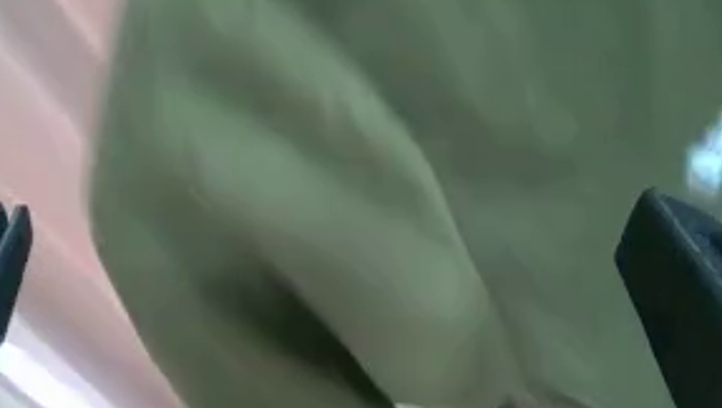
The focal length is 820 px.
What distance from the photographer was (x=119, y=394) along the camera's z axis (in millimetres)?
844

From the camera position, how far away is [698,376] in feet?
0.48

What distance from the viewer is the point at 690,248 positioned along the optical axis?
150mm

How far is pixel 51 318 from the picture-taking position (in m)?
0.76

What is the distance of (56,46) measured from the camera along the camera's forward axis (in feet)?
2.25

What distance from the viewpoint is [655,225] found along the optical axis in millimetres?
163

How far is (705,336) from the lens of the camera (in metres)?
0.14
